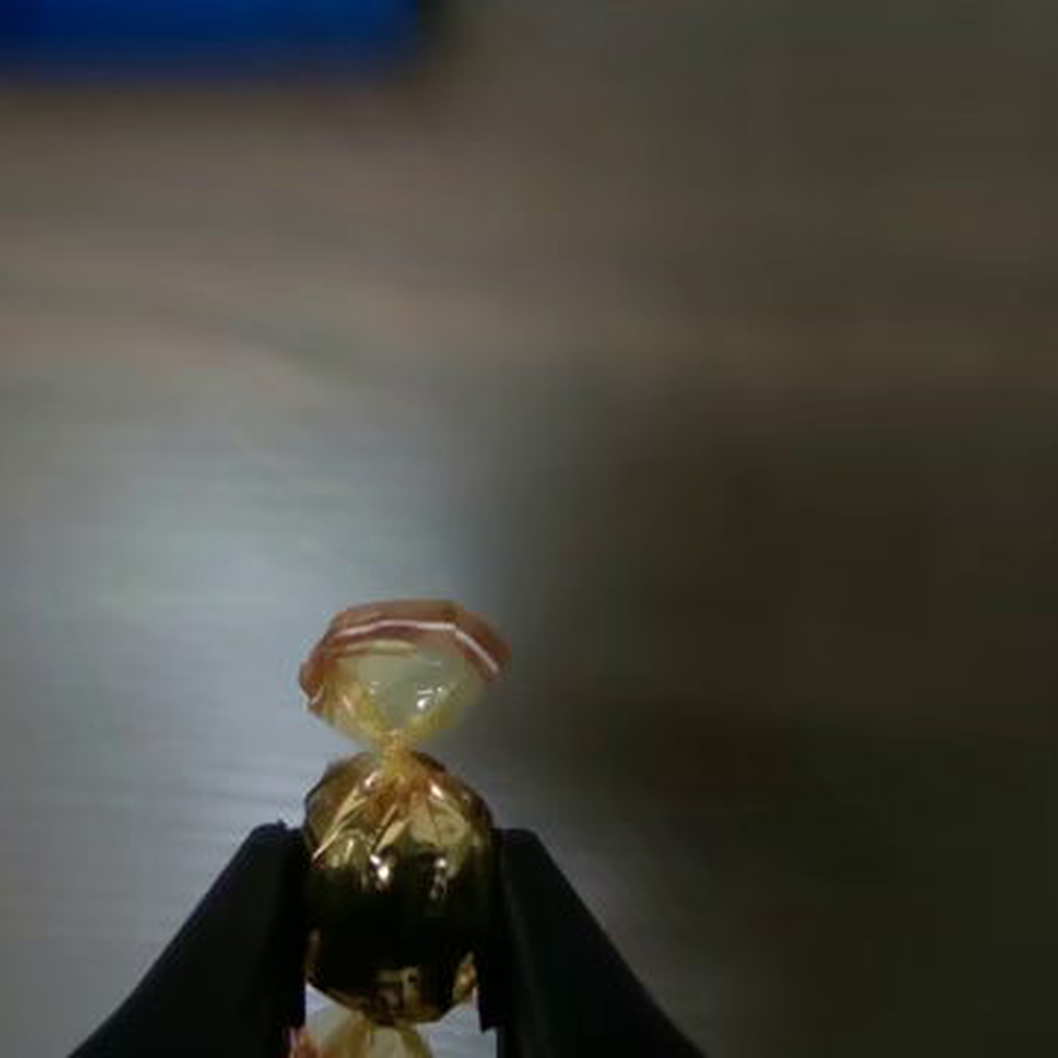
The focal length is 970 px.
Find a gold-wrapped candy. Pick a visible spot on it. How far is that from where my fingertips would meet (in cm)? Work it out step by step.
Where the fingertips would meet: pixel (415, 834), depth ≈ 9.9 cm
Gold-wrapped candy: pixel (407, 659), depth ≈ 9.8 cm
Forward = object depth − fingertip depth = 9.8 − 9.9 = -0.1 cm
Right of the fingertips ≈ -0.1 cm
Down from the fingertips ≈ -1.8 cm
Distance = √(forward² + right² + down²) = √((-0.1)² + (-0.1)² + (-1.8)²) = 1.8 cm
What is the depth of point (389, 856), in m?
0.09
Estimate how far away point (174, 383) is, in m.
0.20
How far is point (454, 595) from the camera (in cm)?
18.9
